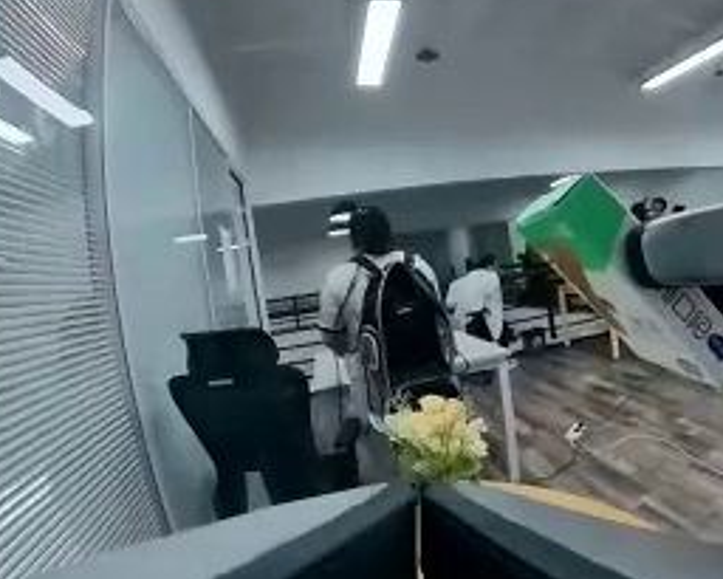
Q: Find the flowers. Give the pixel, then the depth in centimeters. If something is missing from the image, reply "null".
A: <439, 442>, 52 centimetres
